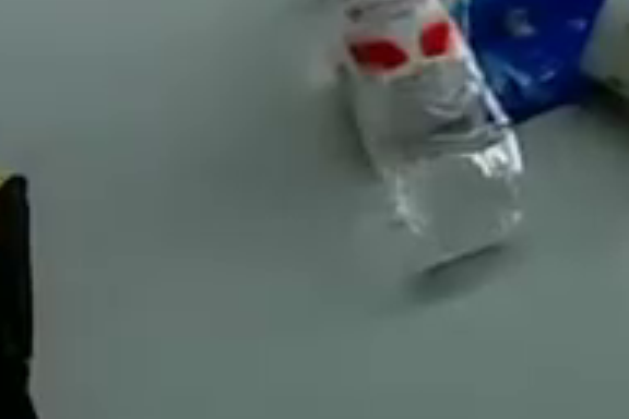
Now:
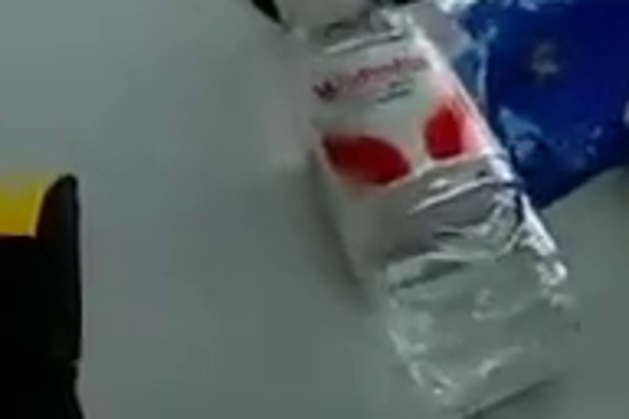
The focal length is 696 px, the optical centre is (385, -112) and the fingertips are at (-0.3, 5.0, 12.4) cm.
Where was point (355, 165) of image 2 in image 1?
[373, 62]
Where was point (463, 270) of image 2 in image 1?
[448, 156]
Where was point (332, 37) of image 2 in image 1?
out of view
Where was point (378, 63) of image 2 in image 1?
out of view
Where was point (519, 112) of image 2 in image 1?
[497, 55]
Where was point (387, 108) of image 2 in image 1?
[397, 23]
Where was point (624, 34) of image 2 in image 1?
[579, 6]
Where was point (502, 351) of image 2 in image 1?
[477, 218]
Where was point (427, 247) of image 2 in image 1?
[423, 139]
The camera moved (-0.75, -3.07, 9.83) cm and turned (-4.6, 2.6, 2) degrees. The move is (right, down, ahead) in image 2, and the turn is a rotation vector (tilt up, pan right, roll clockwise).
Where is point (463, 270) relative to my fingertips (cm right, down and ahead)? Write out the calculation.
In image 1: (448, 156)
Lens distortion: too large to triangulate
Estimated depth ≈ 17.4 cm
Right of the camera ≈ 2.2 cm
Down from the camera ≈ 10.8 cm
From the fingertips = (right, down, depth) − fingertips = (2.2, 10.8, 17.4) − (-0.3, 5.0, 12.4) = (2.5, 5.8, 5.0) cm
Between the fingers? no
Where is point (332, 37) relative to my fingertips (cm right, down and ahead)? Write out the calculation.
In image 1: out of view, so can't triangulate
Estimated depth ≈ 22.8 cm
Right of the camera = (x − centre x) × depth ÷ focal length = (332 − 385) × 22.8 ÷ 696 = -1.7 cm
Down from the camera = (y − centre y) × depth ÷ focal length = (37 − (-112)) × 22.8 ÷ 696 = 4.9 cm
From the fingertips = (right, down, depth) − fingertips = (-1.7, 4.9, 22.8) − (-0.3, 5.0, 12.4) = (-1.4, -0.1, 10.4) cm
Between the fingers? no
